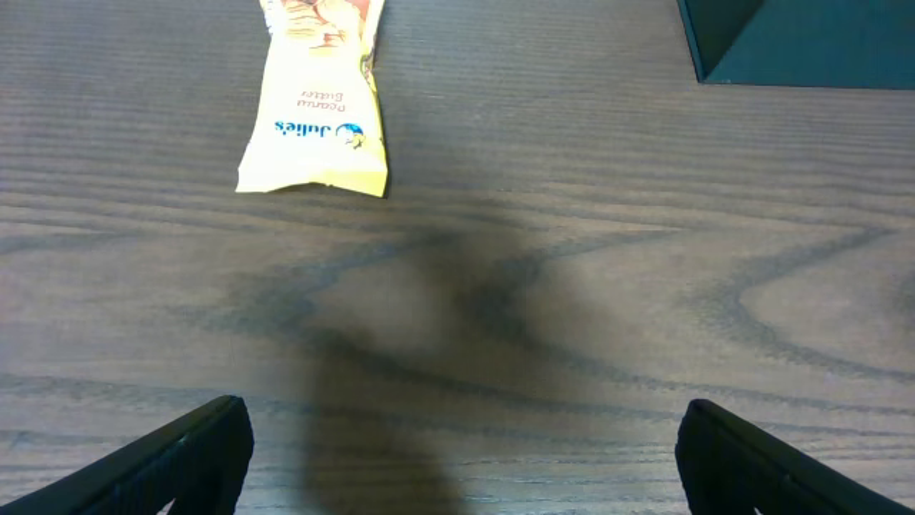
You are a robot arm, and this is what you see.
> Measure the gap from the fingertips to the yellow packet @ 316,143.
around 6in
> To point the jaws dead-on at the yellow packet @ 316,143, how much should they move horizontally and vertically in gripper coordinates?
3in left, 1in up
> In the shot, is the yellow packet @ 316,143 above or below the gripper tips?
above
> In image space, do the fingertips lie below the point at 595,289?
yes
